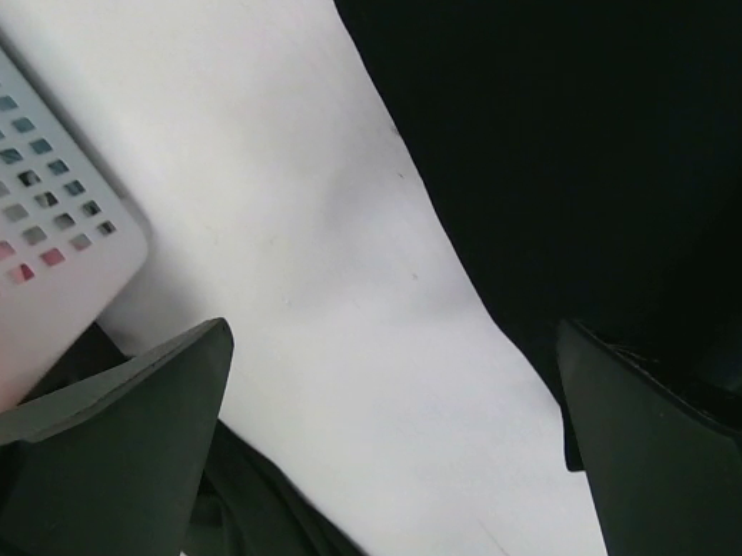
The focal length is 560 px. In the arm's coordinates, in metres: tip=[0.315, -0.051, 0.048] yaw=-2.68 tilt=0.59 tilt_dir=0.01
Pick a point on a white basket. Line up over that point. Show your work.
White basket: pixel (40, 243)
Spot straight below the gripper: (454, 258)
Gap right in the image ≈ -0.150 m
Gap up in the image ≈ -0.017 m (measured parallel to the ground, though from here the point appears above the landing spot)
Image right, in the arm's axes = (cos(yaw), sin(yaw)) = (cos(-2.68), sin(-2.68)) = (-0.895, -0.445)
Image up, in the arm's axes = (-sin(yaw), cos(yaw)) = (0.445, -0.895)
Move = gap right × image right + gap up × image up = -0.150 × (-0.895, -0.445) + (-0.017) × (0.445, -0.895) = (0.127, 0.082) m
Target = tip + move = (0.315, -0.051) + (0.127, 0.082) = (0.442, 0.031) m
Length of the move = √(0.127² + 0.082²) = 0.151 m
Lined up before moving (within 0.02 m)? 0.151 ≥ 0.02, so no
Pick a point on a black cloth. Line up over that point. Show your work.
Black cloth: pixel (615, 92)
Spot straight below the gripper: (454, 258)
Gap right in the image ≈ 0.037 m
Gap up in the image ≈ 0.060 m
Image right, in the arm's axes = (cos(yaw), sin(yaw)) = (cos(-2.68), sin(-2.68)) = (-0.895, -0.445)
Image up, in the arm's axes = (-sin(yaw), cos(yaw)) = (0.445, -0.895)
Move = gap right × image right + gap up × image up = 0.037 × (-0.895, -0.445) + 0.060 × (0.445, -0.895) = (-0.006, -0.070) m
Target = tip + move = (0.315, -0.051) + (-0.006, -0.070) = (0.309, -0.121) m
Length of the move = √((-0.006)² + (-0.070)²) = 0.070 m
Lined up before moving (within 0.02 m)? 0.070 ≥ 0.02, so no
